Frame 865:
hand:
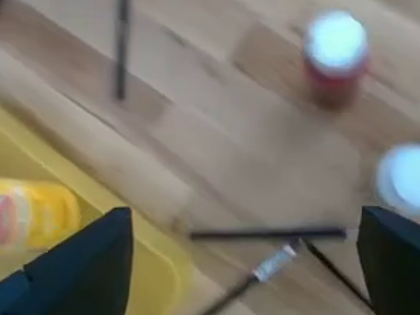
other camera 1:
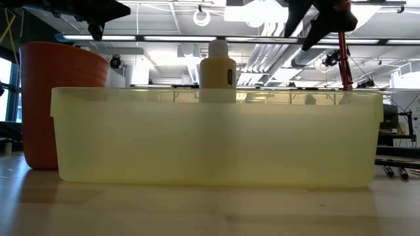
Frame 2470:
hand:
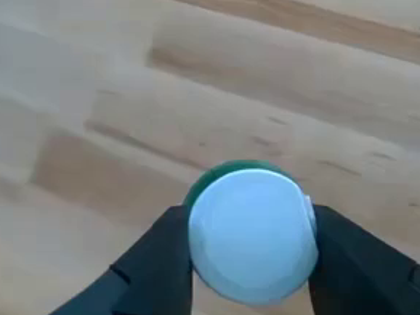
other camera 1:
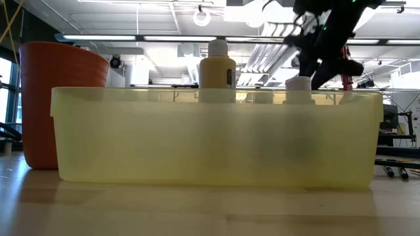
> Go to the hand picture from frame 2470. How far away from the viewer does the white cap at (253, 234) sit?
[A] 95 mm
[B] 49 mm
A
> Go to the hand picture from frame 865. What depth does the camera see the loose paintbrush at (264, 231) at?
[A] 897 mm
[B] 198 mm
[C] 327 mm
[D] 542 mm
C
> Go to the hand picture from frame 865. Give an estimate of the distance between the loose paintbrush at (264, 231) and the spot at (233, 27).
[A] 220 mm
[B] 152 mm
B
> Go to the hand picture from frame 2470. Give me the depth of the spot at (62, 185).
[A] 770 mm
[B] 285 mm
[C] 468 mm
B
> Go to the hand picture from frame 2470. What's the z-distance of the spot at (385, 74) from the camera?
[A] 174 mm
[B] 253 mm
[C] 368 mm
B
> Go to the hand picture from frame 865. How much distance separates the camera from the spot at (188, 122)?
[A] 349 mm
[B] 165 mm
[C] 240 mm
A
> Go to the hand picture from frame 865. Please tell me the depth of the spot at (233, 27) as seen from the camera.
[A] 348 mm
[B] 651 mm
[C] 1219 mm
A
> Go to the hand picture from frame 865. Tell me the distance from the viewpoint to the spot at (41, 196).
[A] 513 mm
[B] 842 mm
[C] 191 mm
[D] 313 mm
D
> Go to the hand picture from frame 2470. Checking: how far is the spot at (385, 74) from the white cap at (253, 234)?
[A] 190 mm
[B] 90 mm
A
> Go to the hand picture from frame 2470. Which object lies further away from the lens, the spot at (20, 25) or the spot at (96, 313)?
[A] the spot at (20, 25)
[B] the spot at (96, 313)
A
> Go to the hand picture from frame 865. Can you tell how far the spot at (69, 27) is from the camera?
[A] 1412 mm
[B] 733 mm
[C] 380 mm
C
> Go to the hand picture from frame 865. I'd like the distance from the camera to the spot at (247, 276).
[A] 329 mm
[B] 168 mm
A
